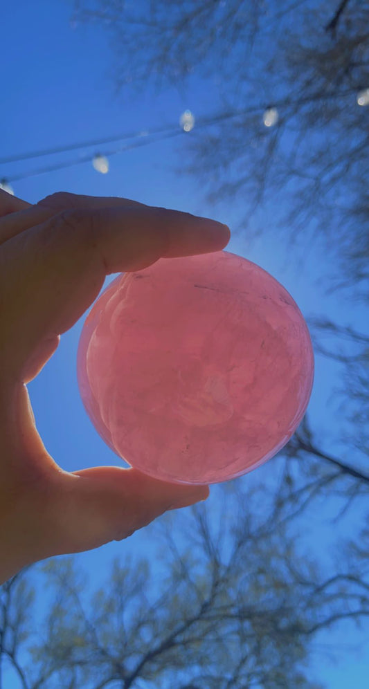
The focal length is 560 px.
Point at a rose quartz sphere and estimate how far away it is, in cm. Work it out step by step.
Location: (196, 367)
Edge pixels: (79, 384), (310, 351)
Apparent size = sqrt((310 - 79)**2 + (384 - 351)**2) = 233 px
Actual size ~ 7.5 cm
Distance from the camera = focal length * actual size / apparent size = 560 * 7.5 / 233 = 18.0 cm
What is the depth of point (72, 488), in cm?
19.5
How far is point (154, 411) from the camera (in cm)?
17.6
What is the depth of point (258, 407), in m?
0.182
